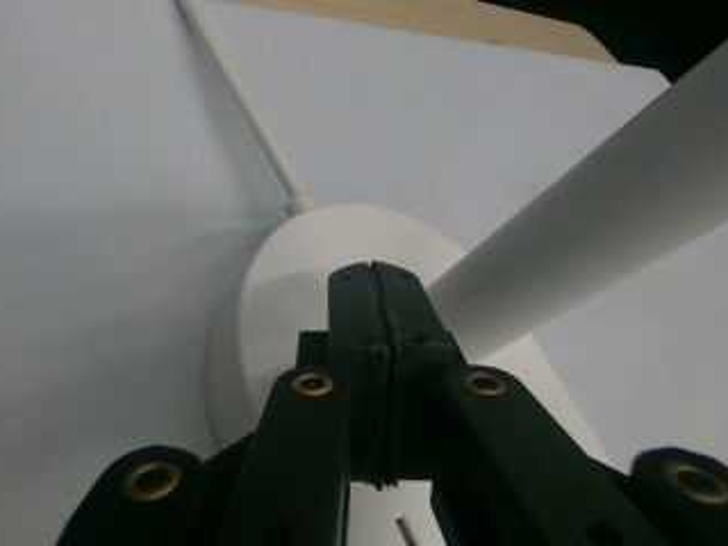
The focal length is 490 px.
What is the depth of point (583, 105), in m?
0.379
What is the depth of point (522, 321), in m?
0.102
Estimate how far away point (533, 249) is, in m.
0.091
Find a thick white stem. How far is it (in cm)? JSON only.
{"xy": [640, 160], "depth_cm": 7.5}
